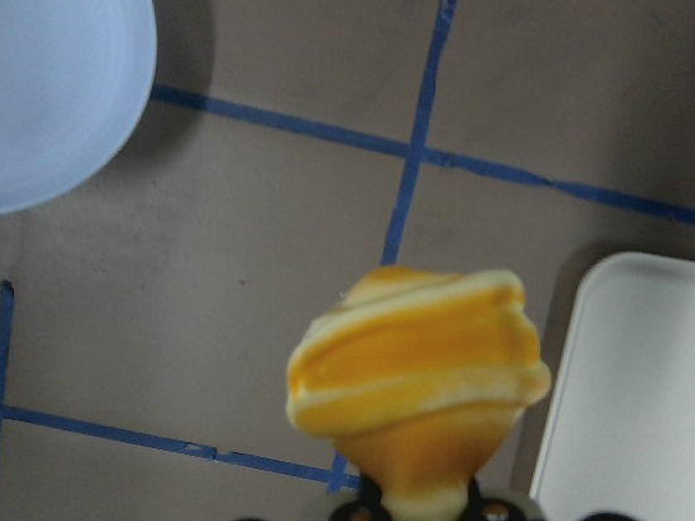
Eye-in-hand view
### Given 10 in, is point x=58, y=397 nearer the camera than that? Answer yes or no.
No

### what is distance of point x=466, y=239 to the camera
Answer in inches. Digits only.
15.7

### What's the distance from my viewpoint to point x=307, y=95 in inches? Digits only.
15.0

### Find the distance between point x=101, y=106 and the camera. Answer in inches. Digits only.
14.7

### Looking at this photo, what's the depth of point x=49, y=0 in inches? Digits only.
14.4

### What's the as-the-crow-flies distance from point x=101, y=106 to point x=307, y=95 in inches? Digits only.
5.1

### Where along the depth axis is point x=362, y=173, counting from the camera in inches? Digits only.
15.4

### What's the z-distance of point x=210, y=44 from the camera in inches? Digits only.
14.7

